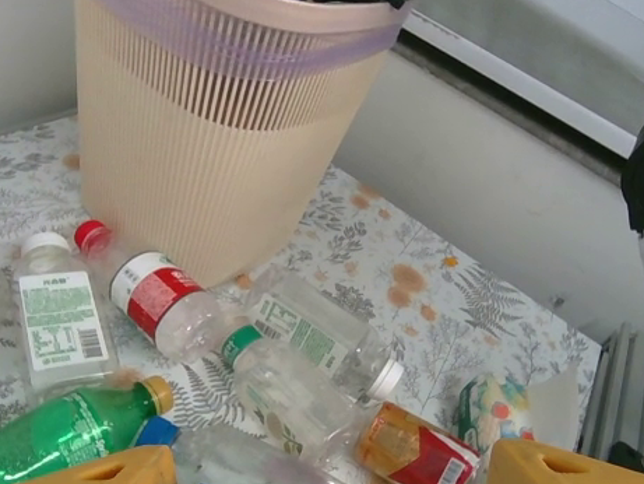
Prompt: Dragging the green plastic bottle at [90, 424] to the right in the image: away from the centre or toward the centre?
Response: toward the centre

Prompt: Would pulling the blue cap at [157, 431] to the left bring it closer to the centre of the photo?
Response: no

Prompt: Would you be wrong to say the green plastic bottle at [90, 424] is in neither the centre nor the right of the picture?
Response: no

